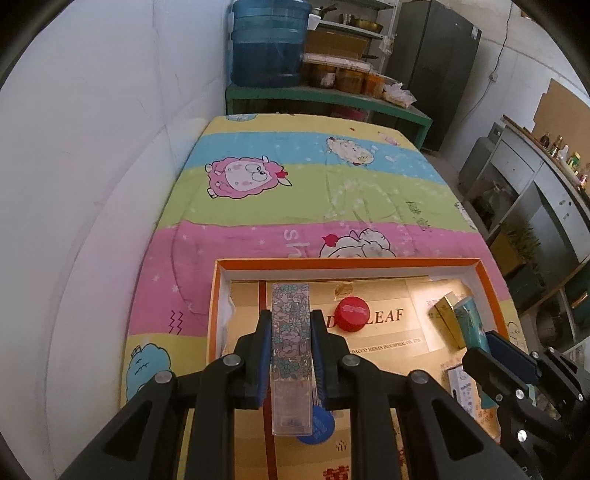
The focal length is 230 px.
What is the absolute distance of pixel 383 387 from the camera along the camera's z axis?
0.206 ft

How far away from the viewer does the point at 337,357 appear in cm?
8.3

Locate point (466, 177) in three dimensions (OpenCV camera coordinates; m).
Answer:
(1.288, -0.592, 1.229)

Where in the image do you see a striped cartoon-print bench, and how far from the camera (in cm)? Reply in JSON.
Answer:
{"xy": [258, 192], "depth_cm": 28.4}

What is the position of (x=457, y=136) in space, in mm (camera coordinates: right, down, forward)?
(1551, -1138, 1467)

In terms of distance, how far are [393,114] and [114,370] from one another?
101.8 centimetres

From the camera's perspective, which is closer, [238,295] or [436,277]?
[238,295]

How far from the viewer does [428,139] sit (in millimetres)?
1607

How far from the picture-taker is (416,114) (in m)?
0.68

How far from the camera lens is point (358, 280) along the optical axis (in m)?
0.21

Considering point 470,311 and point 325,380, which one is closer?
point 325,380

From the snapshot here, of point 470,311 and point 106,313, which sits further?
point 106,313

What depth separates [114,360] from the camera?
14.2 cm

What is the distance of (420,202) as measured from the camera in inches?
12.41

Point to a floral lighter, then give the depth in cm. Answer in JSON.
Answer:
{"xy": [291, 332], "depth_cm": 10.8}

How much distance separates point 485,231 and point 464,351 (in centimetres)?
132.9

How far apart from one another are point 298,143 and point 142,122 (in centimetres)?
27.1

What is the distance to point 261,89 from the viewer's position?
1.991 feet

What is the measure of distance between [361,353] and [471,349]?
0.308 ft
